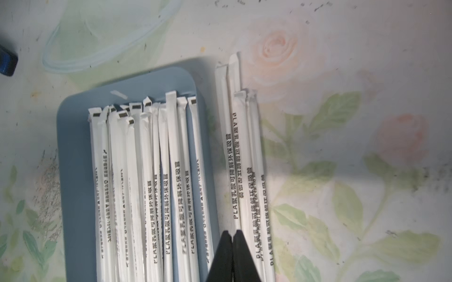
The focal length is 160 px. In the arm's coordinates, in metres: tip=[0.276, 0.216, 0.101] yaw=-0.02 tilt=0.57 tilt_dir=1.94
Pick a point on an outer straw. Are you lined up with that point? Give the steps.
Outer straw: pixel (192, 100)
Where the gripper would land: (245, 198)
Gap right in the picture: about -0.063 m
Gap up in the picture: about 0.106 m
Picture right, in the arm's axes = (cos(yaw), sin(yaw)) = (cos(-0.02), sin(-0.02)) = (1.000, -0.020)
Picture up, in the arm's axes = (-sin(yaw), cos(yaw)) = (0.020, 1.000)
Move = gap right * picture right + gap up * picture up = -0.063 * (1.000, -0.020) + 0.106 * (0.020, 1.000) = (-0.061, 0.107) m
New position = tip + move = (0.276, 0.216) + (-0.061, 0.107) = (0.215, 0.323) m
Distance to move = sqrt((-0.061)^2 + 0.107^2) = 0.123 m
Lined up (within 0.02 m)? 0.123 >= 0.02, so no
